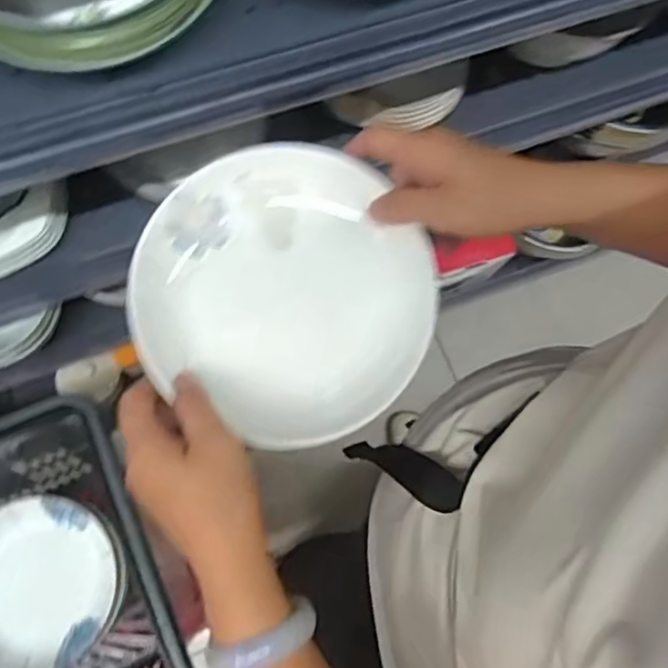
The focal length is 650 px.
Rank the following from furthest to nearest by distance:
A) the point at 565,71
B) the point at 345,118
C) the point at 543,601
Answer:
the point at 565,71
the point at 345,118
the point at 543,601

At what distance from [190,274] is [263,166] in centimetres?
8.4

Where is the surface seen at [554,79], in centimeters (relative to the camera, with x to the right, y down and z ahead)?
(25.2, -29.5, 75.7)

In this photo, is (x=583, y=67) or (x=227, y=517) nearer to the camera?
(x=227, y=517)

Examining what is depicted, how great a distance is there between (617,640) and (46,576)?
639 millimetres

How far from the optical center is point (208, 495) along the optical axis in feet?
1.093

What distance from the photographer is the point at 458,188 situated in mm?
375

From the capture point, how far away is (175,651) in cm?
56.0

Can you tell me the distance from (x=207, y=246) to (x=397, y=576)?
239 millimetres

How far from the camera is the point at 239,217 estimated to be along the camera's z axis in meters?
0.419

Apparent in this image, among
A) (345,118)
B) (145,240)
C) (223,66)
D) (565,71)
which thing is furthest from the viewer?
(565,71)

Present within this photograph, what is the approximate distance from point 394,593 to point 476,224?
0.759 ft

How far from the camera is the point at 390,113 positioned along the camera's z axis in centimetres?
66.8

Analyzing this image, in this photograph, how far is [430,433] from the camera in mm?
458

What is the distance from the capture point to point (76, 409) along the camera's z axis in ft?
1.966

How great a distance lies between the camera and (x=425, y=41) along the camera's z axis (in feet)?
1.619

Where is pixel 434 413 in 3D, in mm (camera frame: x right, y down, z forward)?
(70, 55, 482)

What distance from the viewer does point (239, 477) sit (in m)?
0.343

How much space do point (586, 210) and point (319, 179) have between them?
0.519 ft

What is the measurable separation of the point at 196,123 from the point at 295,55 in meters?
0.089

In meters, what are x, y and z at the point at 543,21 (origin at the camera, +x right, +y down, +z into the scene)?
(0.166, -0.251, 0.521)

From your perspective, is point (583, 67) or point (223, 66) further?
point (583, 67)
